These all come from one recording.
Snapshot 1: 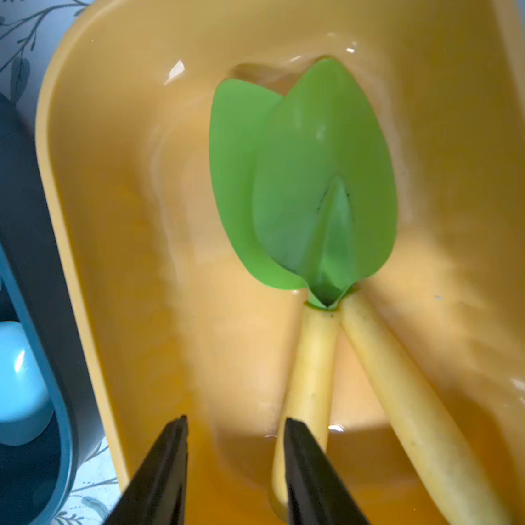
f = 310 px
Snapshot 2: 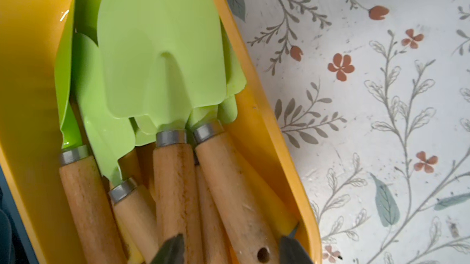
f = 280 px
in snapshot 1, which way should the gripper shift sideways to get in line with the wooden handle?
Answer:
right
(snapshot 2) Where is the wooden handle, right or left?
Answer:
left
